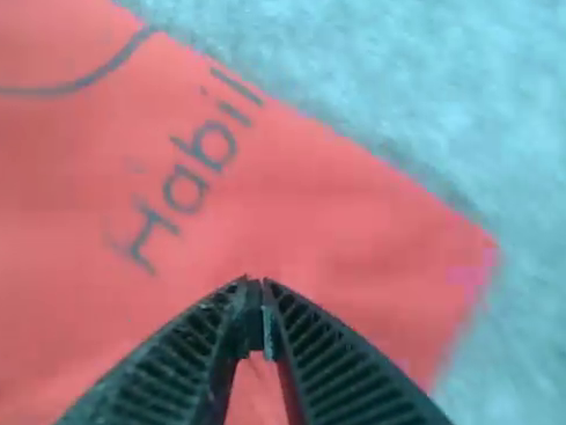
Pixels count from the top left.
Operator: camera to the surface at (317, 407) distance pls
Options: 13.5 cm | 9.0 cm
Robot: 9.0 cm
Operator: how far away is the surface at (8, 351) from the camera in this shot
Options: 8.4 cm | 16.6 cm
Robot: 16.6 cm
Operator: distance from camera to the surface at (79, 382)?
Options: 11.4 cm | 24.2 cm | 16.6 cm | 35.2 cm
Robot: 16.6 cm
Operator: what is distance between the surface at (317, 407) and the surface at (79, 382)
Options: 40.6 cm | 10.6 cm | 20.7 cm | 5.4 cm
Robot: 10.6 cm
